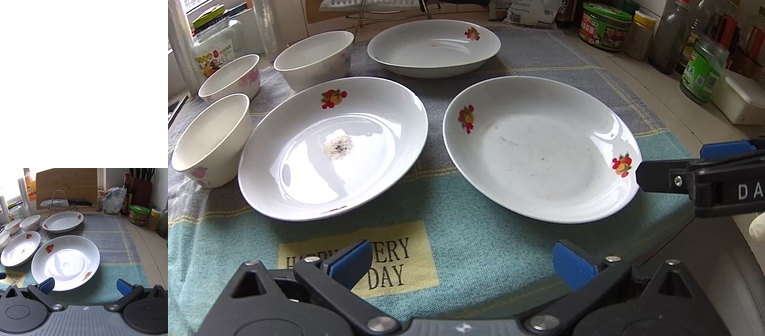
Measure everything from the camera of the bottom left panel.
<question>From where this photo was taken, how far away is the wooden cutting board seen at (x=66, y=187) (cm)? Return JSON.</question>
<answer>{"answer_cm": 42.4}</answer>
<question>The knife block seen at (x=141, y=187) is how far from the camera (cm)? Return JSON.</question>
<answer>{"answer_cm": 35.0}</answer>
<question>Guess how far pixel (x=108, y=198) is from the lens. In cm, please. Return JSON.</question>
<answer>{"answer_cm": 43.3}</answer>
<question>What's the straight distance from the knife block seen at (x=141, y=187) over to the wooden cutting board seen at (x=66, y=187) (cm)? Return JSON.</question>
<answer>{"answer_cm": 39.2}</answer>
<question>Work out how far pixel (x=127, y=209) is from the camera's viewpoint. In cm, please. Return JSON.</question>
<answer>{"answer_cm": 44.2}</answer>
